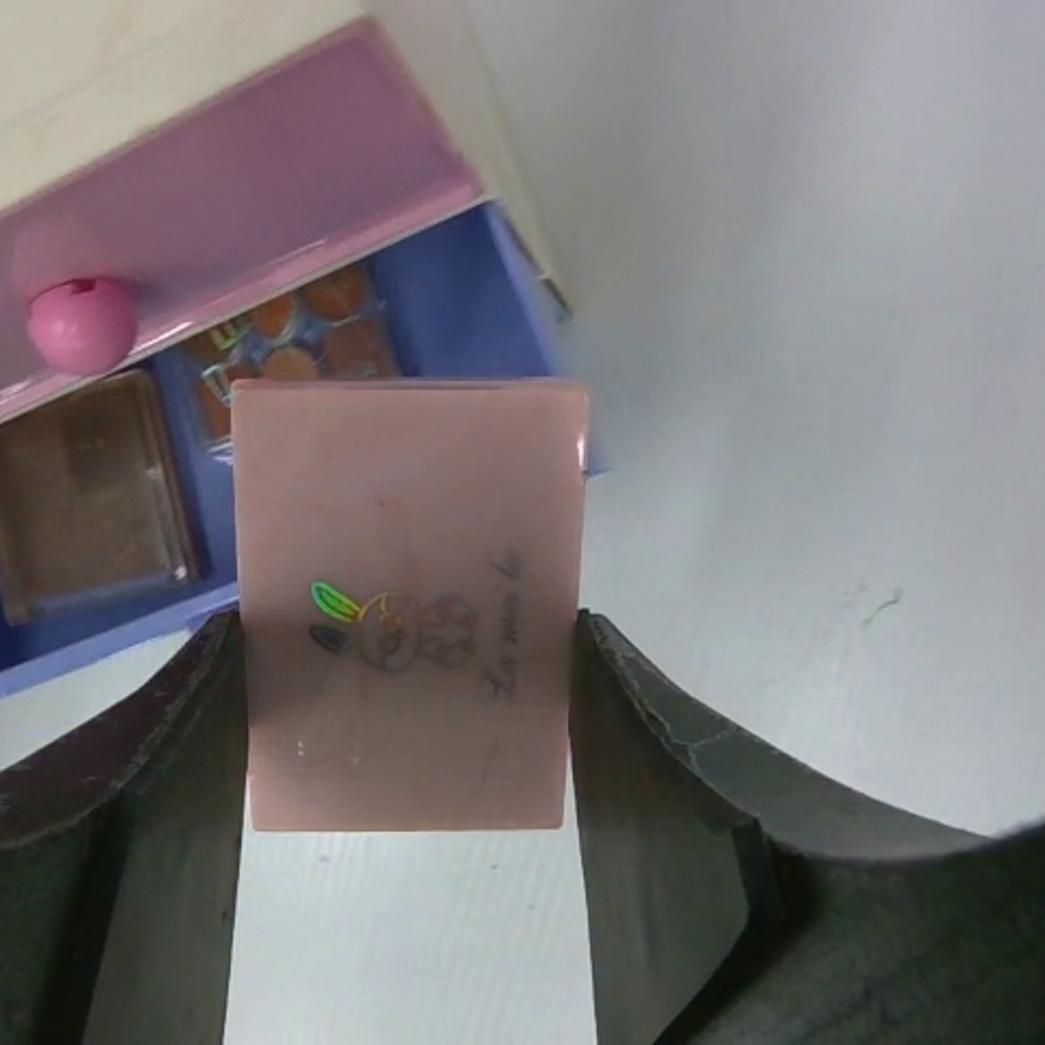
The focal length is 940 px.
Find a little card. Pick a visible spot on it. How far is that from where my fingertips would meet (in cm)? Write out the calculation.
Where the fingertips would meet: pixel (414, 632), depth ≈ 15.0 cm
Little card: pixel (406, 477), depth ≈ 13.9 cm
Ahead = object depth − fingertip depth = 13.9 − 15.0 = -1.1 cm
Right of the fingertips ≈ -0.1 cm
Down from the fingertips ≈ -2.4 cm
Straight-line distance = √(ahead² + right² + down²) = √((-1.1)² + (-0.1)² + (-2.4)²) = 2.6 cm
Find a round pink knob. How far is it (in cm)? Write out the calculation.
Position in the image: (85, 325)
Edge pixels: (29, 327), (136, 327)
Span in the image = 136 − 29 = 107 px
Actual span ≈ 1.9 cm
Depth = focal length × actual span ÷ span in the image = 940 × 1.9 ÷ 107 = 16.7 cm
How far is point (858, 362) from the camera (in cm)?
32.1
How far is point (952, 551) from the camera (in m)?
0.32
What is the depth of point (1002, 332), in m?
0.31
